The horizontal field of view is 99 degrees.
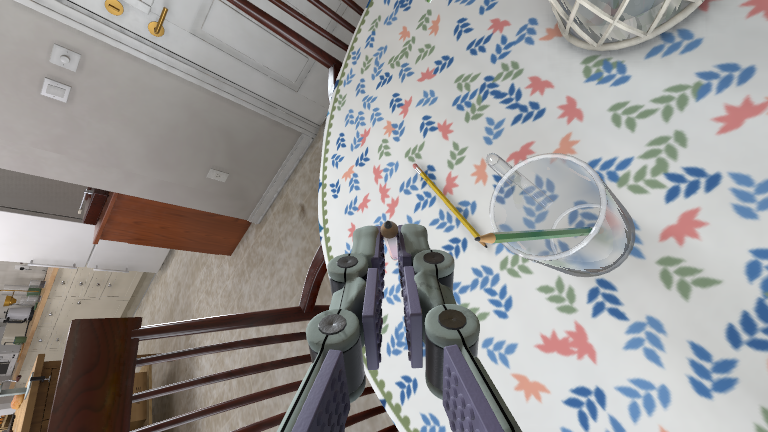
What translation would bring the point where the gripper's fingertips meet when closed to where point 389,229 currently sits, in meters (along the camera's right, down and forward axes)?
(-0.001, -0.016, -0.010)

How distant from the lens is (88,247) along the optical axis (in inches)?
128.75

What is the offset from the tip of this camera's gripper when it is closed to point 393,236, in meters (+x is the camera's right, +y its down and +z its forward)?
(0.001, -0.013, 0.000)

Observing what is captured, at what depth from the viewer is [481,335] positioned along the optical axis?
380mm

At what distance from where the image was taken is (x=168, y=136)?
1.800 metres

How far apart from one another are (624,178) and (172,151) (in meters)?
2.123

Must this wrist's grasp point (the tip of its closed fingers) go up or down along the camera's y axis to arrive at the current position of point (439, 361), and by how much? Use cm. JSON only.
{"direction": "down", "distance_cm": 1.8}

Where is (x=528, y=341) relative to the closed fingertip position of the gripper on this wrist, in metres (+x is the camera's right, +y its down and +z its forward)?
(0.147, 0.109, 0.206)

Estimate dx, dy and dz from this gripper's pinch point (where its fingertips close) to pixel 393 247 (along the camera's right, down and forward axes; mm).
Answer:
(2, -4, 43)

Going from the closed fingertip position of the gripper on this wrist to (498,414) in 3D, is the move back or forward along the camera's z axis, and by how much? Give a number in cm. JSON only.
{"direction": "back", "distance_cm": 7.1}

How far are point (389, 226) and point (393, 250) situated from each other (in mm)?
76

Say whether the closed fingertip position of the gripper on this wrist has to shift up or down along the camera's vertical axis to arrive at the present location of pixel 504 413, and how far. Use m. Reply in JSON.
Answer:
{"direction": "down", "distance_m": 0.019}

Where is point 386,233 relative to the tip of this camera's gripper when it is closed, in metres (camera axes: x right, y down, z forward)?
(-0.002, -0.014, -0.005)

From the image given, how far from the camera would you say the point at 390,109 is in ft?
1.876

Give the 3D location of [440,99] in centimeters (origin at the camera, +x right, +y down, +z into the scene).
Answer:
(8.5, -17.6, 49.9)

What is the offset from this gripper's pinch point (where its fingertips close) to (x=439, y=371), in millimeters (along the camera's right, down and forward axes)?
(12, 21, -47)

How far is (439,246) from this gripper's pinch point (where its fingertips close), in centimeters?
31.4

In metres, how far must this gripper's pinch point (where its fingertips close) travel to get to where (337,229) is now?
0.470

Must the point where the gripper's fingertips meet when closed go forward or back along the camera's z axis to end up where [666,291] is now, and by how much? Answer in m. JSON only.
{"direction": "forward", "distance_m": 0.142}

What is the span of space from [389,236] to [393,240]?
1.5cm
